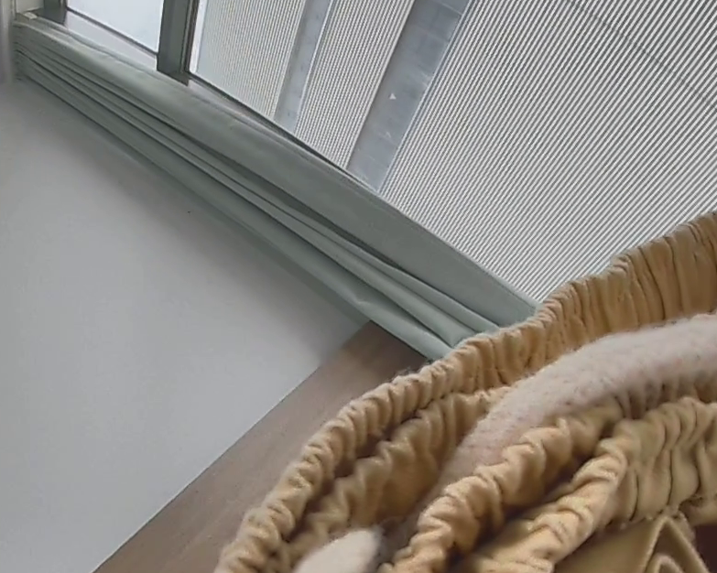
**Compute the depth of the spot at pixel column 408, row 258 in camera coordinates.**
1.234 m

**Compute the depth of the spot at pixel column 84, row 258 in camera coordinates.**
1.281 m

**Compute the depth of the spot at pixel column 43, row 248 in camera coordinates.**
1.263 m

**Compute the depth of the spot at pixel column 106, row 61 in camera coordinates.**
1.529 m

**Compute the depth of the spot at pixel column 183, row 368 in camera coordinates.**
1.129 m

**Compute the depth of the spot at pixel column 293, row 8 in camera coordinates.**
1.275 m

